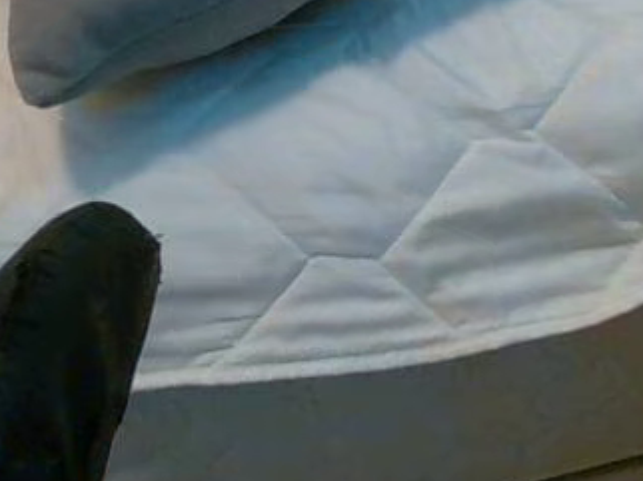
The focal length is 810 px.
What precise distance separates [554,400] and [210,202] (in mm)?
244

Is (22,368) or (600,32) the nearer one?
(22,368)

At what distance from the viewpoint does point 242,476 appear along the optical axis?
0.49 m

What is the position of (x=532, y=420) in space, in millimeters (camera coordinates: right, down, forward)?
(130, 110, 504)

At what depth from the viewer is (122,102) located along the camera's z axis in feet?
1.37

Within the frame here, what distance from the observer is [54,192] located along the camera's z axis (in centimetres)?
39.7

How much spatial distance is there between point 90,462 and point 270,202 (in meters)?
0.32

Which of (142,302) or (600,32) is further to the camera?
(600,32)

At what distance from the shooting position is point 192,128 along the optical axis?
0.41 metres

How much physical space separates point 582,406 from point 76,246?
1.528 feet

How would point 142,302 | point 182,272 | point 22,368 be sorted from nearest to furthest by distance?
point 22,368 → point 142,302 → point 182,272

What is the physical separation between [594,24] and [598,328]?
6.55 inches

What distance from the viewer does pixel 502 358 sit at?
45.2 cm

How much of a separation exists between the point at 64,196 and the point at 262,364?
12.4 cm

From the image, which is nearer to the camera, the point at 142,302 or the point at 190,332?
the point at 142,302

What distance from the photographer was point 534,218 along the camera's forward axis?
0.41m

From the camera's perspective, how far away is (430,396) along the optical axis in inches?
18.30

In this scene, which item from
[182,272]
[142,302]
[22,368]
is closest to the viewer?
[22,368]

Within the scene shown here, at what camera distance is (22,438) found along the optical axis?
0.07m

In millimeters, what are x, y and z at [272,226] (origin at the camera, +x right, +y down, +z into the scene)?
(-23, -7, 396)

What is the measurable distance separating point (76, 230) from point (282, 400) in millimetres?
366

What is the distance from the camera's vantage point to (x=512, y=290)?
1.334ft

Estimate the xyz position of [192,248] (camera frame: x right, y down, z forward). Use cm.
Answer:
(-6.1, 0.3, 39.2)
